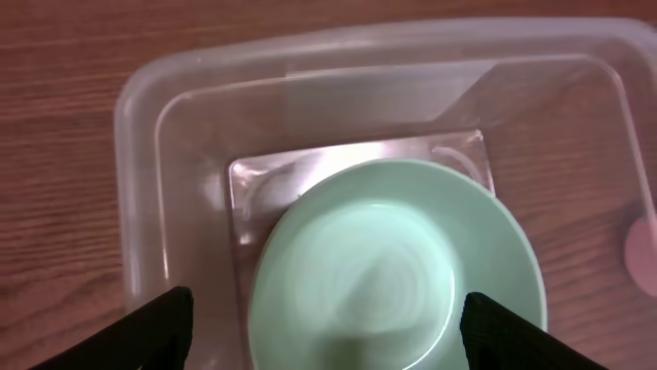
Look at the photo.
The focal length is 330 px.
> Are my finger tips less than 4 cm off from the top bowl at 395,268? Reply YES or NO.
NO
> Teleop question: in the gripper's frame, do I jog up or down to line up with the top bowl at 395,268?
down
